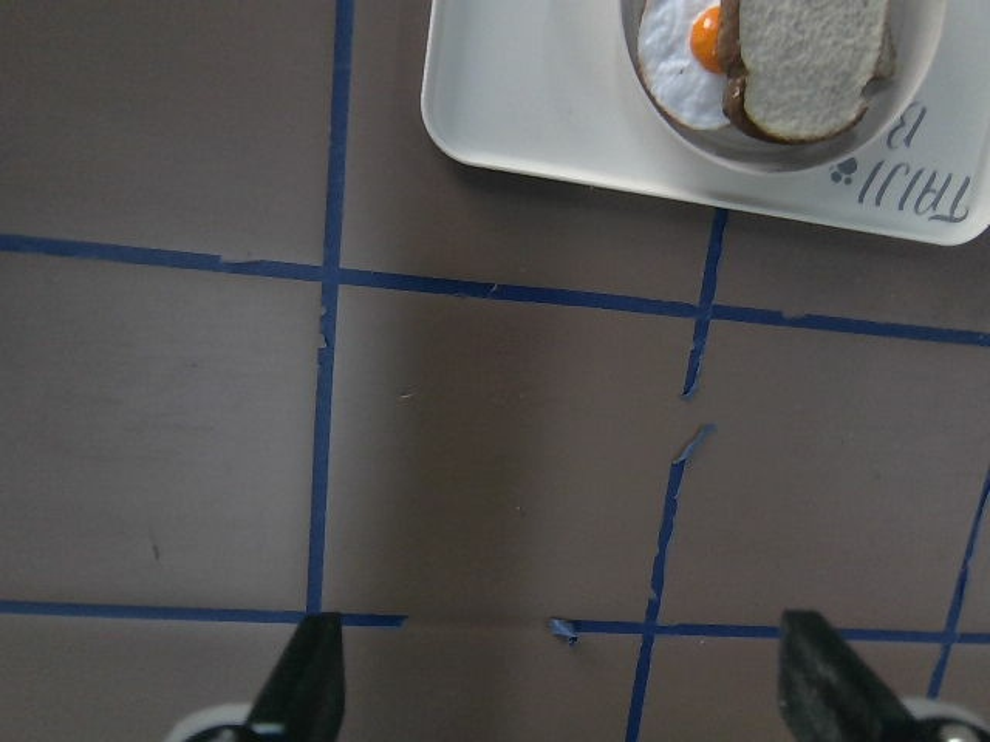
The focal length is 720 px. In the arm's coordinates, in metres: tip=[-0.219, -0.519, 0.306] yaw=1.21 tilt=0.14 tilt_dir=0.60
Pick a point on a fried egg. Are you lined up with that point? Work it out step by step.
Fried egg: at (682, 76)
Going straight down, the gripper lands at: (465, 371)
Gap right in the picture: about 0.130 m
Gap up in the picture: about 0.175 m
Picture right, in the arm's axes = (cos(yaw), sin(yaw)) = (cos(1.21), sin(1.21)) = (0.353, 0.936)
Picture up, in the arm's axes = (-sin(yaw), cos(yaw)) = (-0.936, 0.353)
Move = gap right * picture right + gap up * picture up = 0.130 * (0.353, 0.936) + 0.175 * (-0.936, 0.353) = (-0.118, 0.183) m
Goal = tip + move = (-0.219, -0.519) + (-0.118, 0.183) = (-0.337, -0.336) m
Length of the move = sqrt((-0.118)^2 + 0.183^2) = 0.218 m
Lined up (within 0.02 m)? 0.218 >= 0.02, so no
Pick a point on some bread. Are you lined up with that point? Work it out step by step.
Bread: at (798, 61)
Going straight down, the gripper lands at: (465, 371)
Gap right in the picture: about 0.190 m
Gap up in the picture: about 0.180 m
Picture right, in the arm's axes = (cos(yaw), sin(yaw)) = (cos(1.21), sin(1.21)) = (0.353, 0.936)
Picture up, in the arm's axes = (-sin(yaw), cos(yaw)) = (-0.936, 0.353)
Move = gap right * picture right + gap up * picture up = 0.190 * (0.353, 0.936) + 0.180 * (-0.936, 0.353) = (-0.101, 0.241) m
Goal = tip + move = (-0.219, -0.519) + (-0.101, 0.241) = (-0.320, -0.278) m
Length of the move = sqrt((-0.101)^2 + 0.241^2) = 0.261 m
Lined up (within 0.02 m)? 0.261 >= 0.02, so no
